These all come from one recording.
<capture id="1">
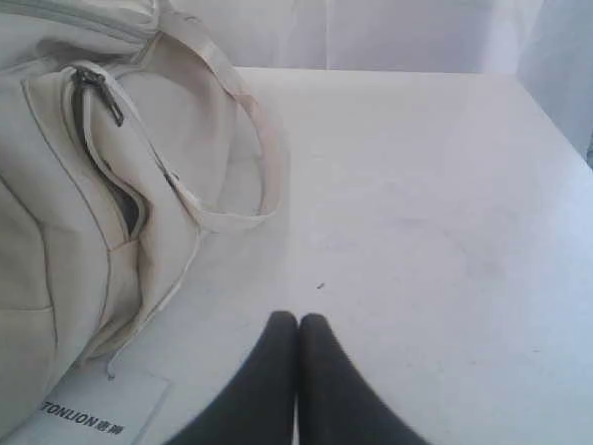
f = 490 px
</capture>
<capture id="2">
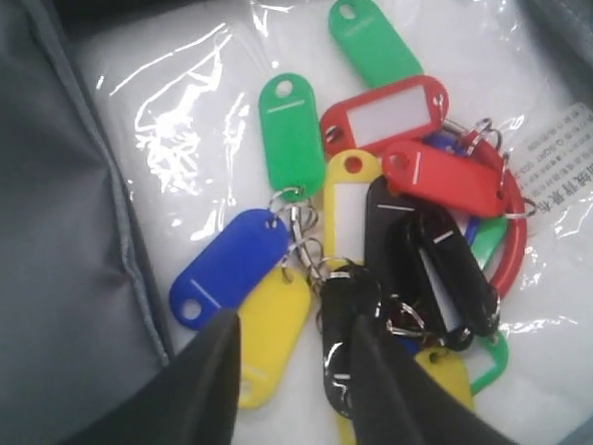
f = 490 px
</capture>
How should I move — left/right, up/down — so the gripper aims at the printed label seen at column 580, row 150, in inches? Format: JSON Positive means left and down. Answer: {"left_in": -4.0, "down_in": -1.3}
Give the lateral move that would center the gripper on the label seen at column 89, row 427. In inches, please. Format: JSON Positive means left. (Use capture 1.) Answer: {"left_in": 4.4}
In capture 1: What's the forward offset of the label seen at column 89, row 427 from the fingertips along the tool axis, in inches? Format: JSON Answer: {"answer_in": 4.4}
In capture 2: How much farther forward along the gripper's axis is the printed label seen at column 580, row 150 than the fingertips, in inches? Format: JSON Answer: {"answer_in": 2.9}
